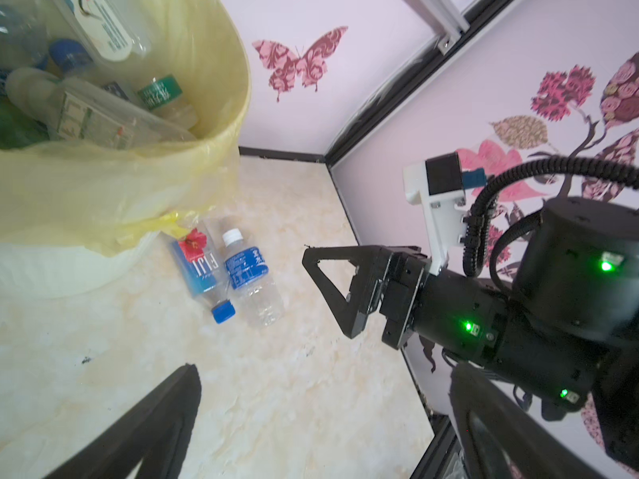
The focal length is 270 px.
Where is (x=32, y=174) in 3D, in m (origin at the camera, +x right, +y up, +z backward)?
(-0.120, 0.025, -0.113)

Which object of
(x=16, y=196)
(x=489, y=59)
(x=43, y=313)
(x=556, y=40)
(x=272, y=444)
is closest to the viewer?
(x=16, y=196)

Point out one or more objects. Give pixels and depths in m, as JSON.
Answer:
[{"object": "bin", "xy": [39, 270], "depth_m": 0.236}, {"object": "blue cap", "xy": [224, 311], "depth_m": 0.405}, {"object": "white cap", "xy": [233, 237], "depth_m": 0.454}]

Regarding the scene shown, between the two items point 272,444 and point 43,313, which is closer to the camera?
point 43,313

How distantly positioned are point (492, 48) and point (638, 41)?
20.5cm

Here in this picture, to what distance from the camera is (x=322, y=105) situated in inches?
25.22

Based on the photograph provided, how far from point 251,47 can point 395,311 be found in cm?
45.7

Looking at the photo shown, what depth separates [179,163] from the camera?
161 millimetres

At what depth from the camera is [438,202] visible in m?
0.22

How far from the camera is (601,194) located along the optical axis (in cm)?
44.3

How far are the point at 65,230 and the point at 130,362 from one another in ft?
0.94

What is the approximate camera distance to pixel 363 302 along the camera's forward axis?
0.631ft

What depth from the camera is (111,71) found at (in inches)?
9.70

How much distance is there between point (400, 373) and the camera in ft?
2.13

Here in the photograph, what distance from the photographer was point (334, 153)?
81.3 cm

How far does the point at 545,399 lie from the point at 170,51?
0.44 m

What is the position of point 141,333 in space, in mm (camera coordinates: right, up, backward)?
(-238, -117, -367)

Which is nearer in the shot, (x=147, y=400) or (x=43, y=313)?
(x=147, y=400)
